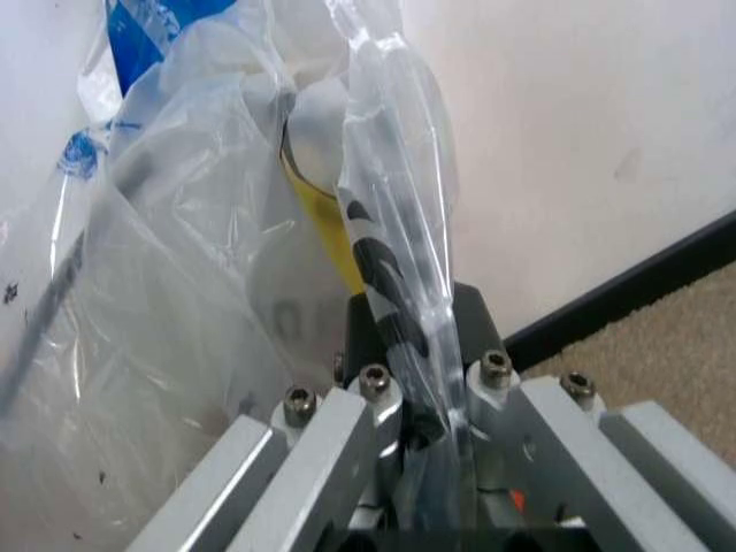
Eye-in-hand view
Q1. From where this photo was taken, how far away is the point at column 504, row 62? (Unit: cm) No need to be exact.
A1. 37 cm

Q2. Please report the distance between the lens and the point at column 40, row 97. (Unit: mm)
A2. 389 mm

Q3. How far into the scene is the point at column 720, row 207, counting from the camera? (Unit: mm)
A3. 435 mm

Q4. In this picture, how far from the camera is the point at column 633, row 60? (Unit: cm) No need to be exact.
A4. 37 cm

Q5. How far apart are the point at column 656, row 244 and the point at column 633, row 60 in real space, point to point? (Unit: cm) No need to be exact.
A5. 18 cm

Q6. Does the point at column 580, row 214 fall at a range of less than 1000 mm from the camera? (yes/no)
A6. yes

